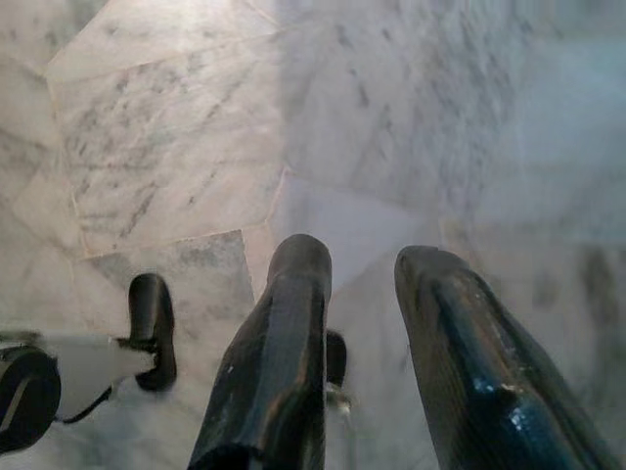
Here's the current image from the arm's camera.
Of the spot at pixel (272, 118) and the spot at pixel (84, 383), the spot at pixel (84, 383) is higher.
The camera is 65.0 centimetres above the floor.
